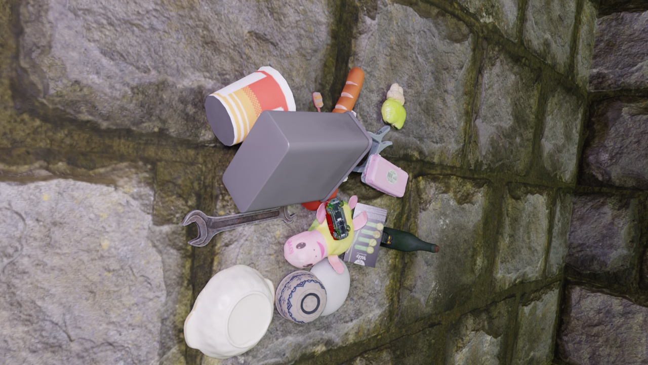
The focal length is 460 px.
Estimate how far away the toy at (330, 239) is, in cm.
105.6
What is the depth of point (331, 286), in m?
1.097
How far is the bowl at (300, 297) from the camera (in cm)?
101.7
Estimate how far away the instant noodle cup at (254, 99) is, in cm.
84.0
